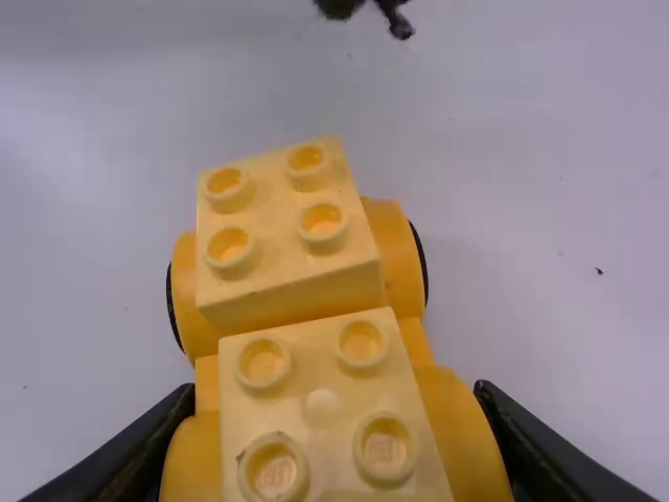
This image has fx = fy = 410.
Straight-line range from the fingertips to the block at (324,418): 34 millimetres.
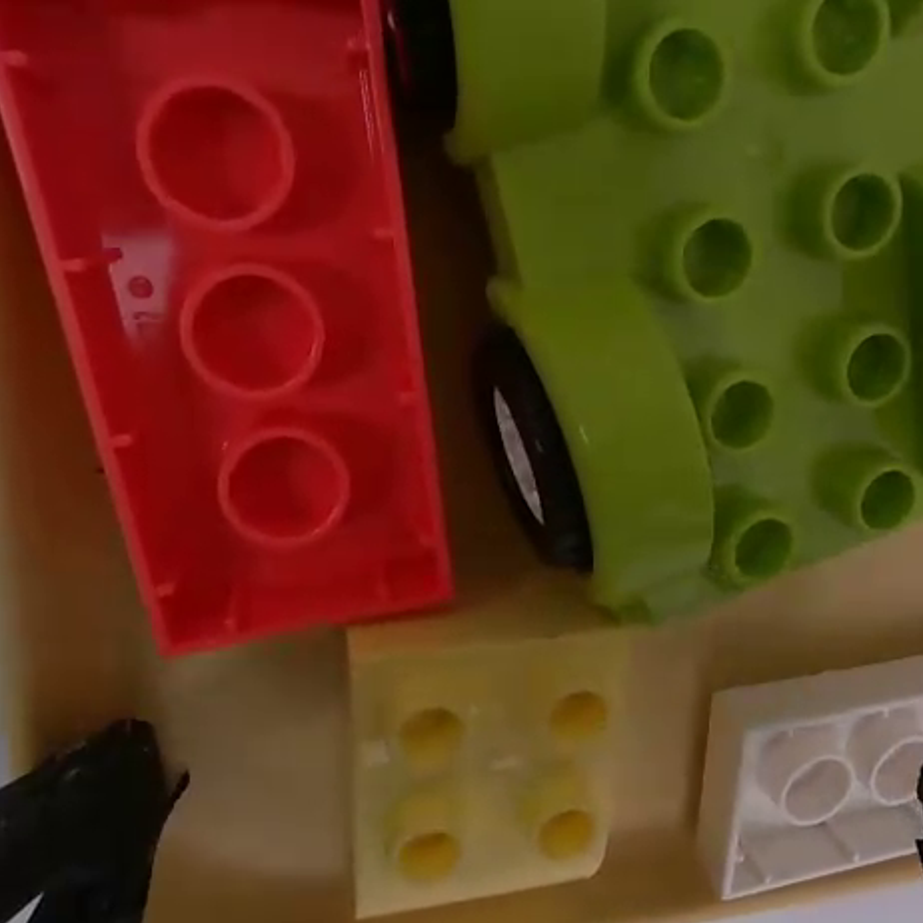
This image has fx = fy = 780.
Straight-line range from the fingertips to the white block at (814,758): 50 millimetres.
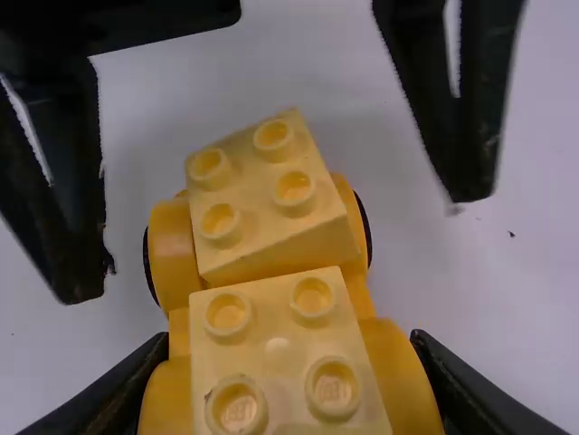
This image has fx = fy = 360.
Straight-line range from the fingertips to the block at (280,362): 34 millimetres.
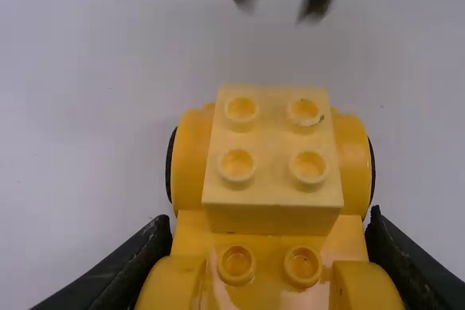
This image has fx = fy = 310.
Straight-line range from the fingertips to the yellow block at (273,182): 32 millimetres.
